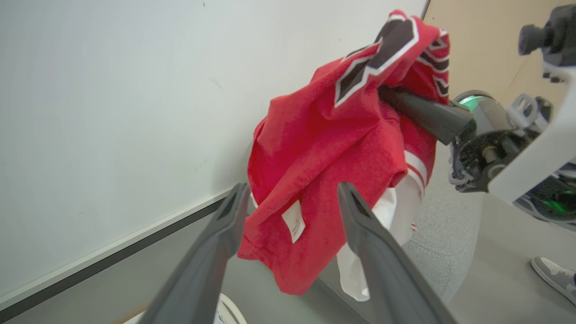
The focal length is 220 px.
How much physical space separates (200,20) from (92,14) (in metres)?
0.198

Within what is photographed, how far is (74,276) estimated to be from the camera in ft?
1.644

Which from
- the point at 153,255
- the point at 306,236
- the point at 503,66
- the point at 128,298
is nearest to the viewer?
the point at 306,236

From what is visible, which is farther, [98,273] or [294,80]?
[294,80]

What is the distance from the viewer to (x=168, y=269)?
0.600 metres

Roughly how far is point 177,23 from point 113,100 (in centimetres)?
20.3

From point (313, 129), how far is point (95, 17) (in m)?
0.447

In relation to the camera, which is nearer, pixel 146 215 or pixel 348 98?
pixel 348 98

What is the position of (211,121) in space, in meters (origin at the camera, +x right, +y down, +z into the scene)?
(-0.217, -0.139, 0.616)

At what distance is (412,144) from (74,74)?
524 millimetres

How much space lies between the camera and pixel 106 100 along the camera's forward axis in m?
0.413

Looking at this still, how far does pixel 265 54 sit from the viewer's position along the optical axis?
0.645 m

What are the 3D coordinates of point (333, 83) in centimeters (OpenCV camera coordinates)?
(2.9, -5.7, 14.2)

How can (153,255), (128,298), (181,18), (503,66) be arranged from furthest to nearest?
(503,66) → (153,255) → (128,298) → (181,18)

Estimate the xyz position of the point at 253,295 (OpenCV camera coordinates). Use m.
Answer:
(-0.095, 0.337, 0.589)

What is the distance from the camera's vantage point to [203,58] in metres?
0.517

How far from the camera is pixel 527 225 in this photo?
1.021 metres

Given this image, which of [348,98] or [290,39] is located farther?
[290,39]

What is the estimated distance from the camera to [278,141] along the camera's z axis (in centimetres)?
18.4

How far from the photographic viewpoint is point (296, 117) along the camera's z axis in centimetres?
16.5

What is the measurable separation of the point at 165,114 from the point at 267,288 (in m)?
0.527

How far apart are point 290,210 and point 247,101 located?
54.9 centimetres

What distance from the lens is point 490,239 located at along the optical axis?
93.0 cm
